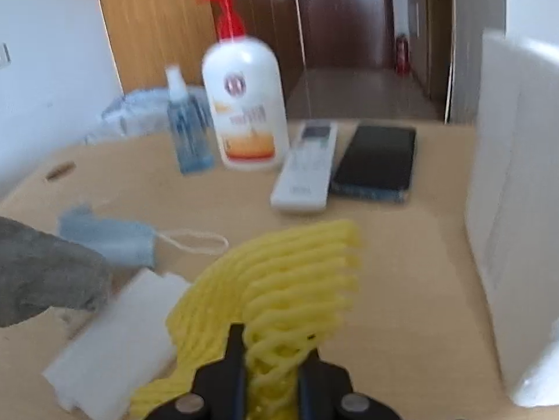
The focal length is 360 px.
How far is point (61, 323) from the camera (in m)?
0.25
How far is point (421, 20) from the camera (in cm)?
247.7
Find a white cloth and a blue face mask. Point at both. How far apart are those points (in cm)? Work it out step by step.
White cloth: at (122, 350), depth ≈ 21.3 cm
Blue face mask: at (125, 242), depth ≈ 27.3 cm
Offset in the image plane ≈ 7.4 cm
Depth offset = 27.3 - 21.3 = 6.0 cm
Total distance = √(offset in the image plane² + depth offset²) = √(7.4² + 6.0²) = 9.5 cm
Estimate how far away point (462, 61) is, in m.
1.64
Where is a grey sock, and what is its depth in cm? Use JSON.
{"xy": [6, 271], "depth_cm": 14.7}
